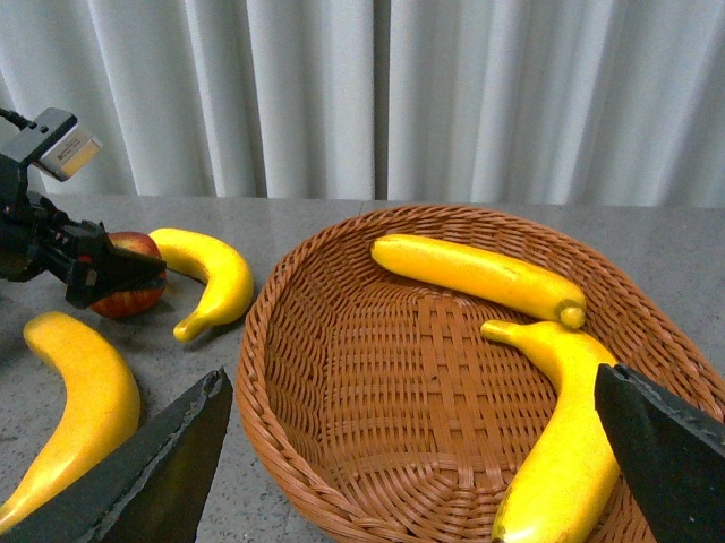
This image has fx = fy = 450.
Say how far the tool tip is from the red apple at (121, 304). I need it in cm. 32.9 centimeters.
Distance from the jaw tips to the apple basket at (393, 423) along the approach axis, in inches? 4.6 inches.
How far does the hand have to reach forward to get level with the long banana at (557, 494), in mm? 41 millimeters.
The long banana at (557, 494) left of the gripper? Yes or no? No.
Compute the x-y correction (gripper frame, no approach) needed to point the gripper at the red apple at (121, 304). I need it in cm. Left 20.3 centimeters, down 13.0 centimeters.
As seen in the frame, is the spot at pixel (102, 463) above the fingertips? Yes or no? No.
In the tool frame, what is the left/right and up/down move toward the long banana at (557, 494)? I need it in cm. Right 7.3 centimeters, down 10.3 centimeters.
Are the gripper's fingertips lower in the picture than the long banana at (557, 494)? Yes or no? No.
